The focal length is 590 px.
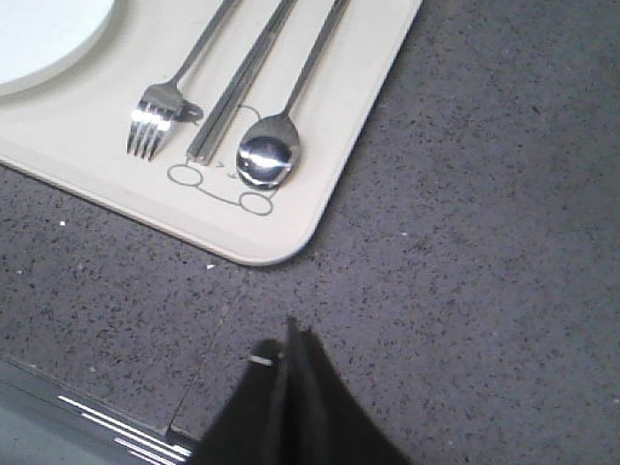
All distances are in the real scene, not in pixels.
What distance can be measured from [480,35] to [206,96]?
0.198m

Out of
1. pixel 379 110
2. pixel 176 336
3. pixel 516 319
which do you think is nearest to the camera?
pixel 176 336

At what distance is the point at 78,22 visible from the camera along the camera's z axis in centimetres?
39.3

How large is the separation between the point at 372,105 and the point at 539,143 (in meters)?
0.108

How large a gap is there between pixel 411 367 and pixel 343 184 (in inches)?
4.46

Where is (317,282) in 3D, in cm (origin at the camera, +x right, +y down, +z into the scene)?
(0.4, 2.7, 32.6)

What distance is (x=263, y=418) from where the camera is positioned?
0.273 feet

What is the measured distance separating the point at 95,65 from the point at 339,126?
0.165 metres

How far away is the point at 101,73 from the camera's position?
0.380 metres

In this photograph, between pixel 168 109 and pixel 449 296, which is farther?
pixel 168 109

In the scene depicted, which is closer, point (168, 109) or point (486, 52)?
point (168, 109)

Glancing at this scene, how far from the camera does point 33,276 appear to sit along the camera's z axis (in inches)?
12.35

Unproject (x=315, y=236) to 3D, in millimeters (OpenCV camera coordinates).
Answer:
(3, 2, 340)

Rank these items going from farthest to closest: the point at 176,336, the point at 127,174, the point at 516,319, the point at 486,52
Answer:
the point at 486,52
the point at 127,174
the point at 516,319
the point at 176,336

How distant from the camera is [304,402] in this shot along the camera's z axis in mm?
88

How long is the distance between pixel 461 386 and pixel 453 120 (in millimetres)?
170

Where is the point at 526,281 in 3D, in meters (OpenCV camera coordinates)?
(0.118, 0.027, 0.337)

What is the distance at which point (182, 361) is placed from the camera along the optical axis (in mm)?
299

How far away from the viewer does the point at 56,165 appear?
346 millimetres

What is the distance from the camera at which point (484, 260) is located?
1.118 ft

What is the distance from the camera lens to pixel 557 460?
294 millimetres

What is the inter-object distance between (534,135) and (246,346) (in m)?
0.226

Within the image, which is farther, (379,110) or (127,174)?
(379,110)
